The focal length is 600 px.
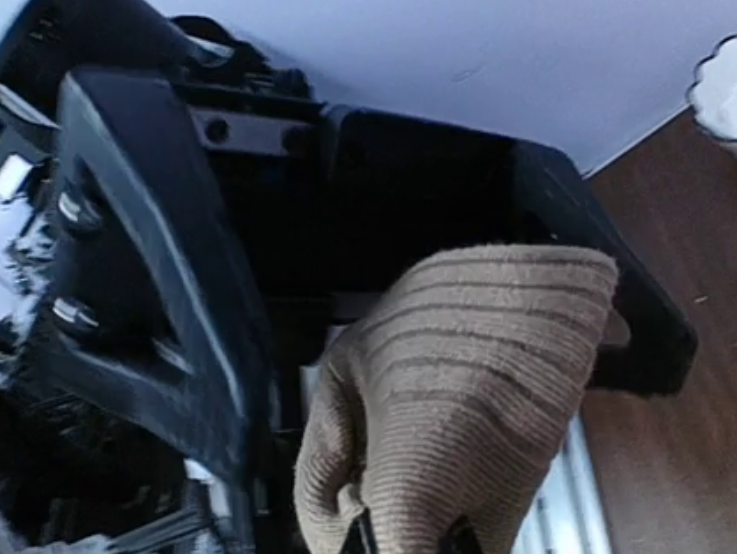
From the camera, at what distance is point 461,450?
0.08 m

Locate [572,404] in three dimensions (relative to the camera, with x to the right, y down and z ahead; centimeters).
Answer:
(3.2, 2.1, 9.0)

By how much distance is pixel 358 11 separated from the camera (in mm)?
513

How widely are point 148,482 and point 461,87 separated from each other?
9.354ft

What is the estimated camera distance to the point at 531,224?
0.15 m

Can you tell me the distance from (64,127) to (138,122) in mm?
21

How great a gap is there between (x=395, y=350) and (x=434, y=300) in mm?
10

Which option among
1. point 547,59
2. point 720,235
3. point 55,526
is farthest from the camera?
point 55,526

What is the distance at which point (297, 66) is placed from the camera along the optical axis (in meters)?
0.55

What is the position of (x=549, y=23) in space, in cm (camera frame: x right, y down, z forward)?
(17.2, -24.0, 51.7)

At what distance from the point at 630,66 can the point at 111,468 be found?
3.12 m

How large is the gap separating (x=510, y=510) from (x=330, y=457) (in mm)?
33

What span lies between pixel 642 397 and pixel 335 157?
35.3 cm

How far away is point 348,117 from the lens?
134 mm

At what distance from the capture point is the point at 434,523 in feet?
0.26

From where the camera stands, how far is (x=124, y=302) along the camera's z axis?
110 millimetres

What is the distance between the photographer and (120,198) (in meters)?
0.08

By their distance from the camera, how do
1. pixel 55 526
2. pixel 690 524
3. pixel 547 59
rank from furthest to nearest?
pixel 55 526, pixel 547 59, pixel 690 524

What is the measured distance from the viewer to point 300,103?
0.456ft

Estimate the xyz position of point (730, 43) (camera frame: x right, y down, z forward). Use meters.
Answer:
(0.322, -0.203, 0.434)

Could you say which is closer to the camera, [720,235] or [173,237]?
[173,237]

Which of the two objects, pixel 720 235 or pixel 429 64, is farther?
pixel 429 64

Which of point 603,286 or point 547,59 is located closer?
point 603,286
